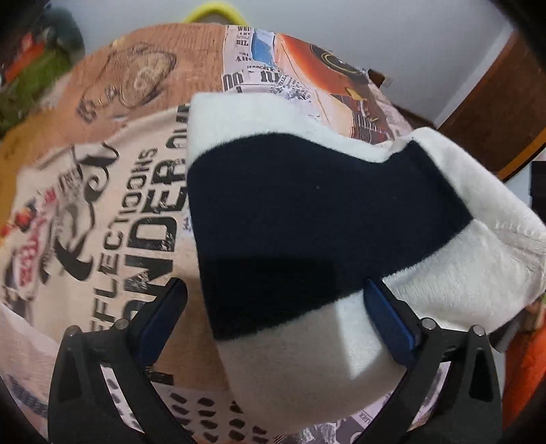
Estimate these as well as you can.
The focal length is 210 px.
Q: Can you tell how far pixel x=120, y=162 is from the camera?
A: ~17.9cm
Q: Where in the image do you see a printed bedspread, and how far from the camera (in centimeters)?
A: x=113, y=212, 14.6cm
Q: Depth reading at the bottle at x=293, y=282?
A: no bottle visible
